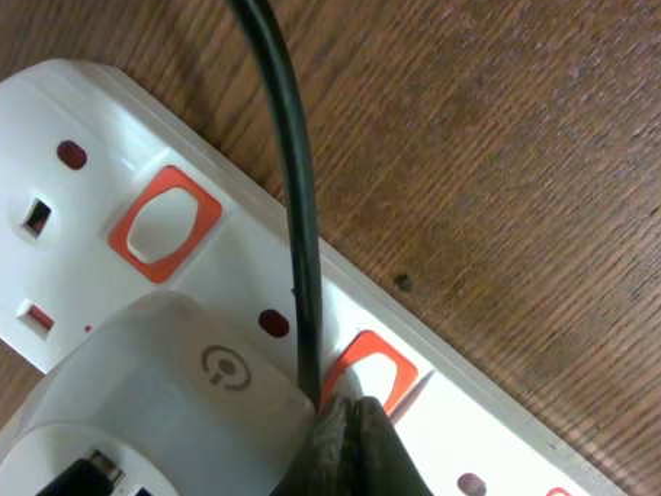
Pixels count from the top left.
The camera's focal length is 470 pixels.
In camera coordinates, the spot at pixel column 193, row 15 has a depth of 0.112m.
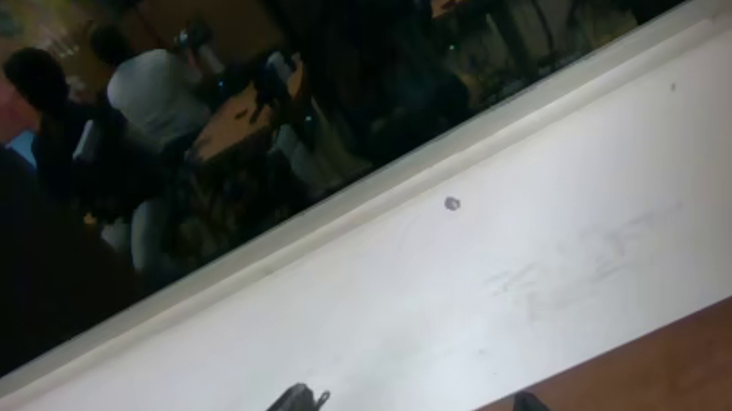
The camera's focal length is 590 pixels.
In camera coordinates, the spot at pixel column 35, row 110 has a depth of 0.738m.
